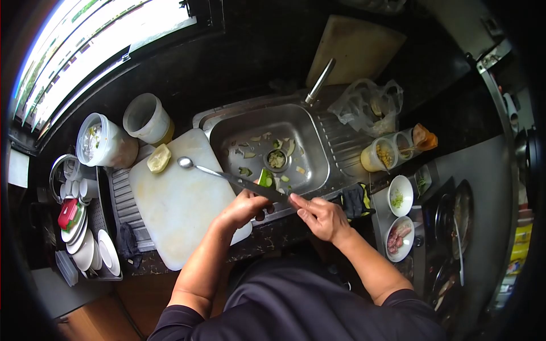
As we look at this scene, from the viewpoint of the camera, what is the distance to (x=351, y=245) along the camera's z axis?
355 mm

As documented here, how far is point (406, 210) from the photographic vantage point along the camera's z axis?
52.9cm

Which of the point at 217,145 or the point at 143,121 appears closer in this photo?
the point at 143,121

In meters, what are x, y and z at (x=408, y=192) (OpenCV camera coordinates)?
(0.543, 0.094, 0.545)

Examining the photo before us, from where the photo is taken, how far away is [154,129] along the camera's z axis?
1.390ft

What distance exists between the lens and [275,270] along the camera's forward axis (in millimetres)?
365

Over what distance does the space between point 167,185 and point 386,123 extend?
83.4cm

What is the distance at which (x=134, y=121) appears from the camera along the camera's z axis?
1.468 feet

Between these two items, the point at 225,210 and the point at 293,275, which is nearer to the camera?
the point at 293,275

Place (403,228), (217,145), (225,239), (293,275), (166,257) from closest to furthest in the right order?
(293,275)
(225,239)
(166,257)
(403,228)
(217,145)

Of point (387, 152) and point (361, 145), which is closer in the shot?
point (387, 152)

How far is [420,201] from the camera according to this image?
48.6cm

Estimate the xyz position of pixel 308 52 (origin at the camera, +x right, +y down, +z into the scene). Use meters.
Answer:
(0.120, -0.407, 0.495)

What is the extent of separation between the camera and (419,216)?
47.9 centimetres

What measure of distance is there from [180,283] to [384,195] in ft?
2.312

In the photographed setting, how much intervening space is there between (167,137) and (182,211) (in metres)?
0.263

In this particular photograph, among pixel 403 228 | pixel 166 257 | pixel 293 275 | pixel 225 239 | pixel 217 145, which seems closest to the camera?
pixel 293 275

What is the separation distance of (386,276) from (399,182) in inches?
16.32

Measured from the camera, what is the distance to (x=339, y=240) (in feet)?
1.222

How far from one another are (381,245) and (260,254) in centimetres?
46.5

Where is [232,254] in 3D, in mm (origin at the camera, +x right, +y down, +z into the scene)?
(-134, 277, 513)

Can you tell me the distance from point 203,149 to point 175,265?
0.401 m

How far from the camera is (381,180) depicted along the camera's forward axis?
2.033 ft
